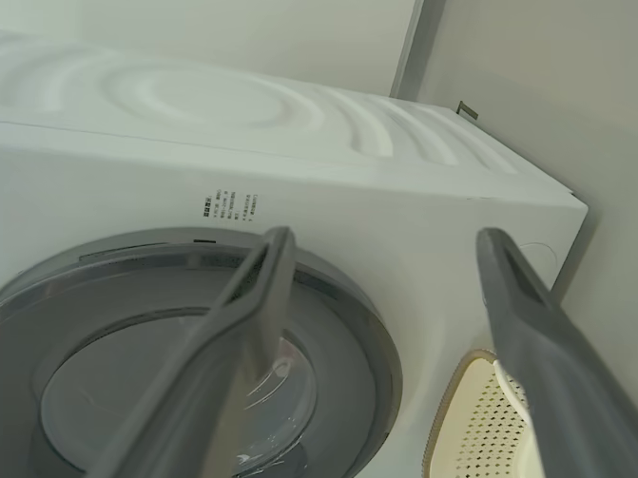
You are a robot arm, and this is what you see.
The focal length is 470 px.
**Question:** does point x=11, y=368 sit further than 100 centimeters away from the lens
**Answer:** no

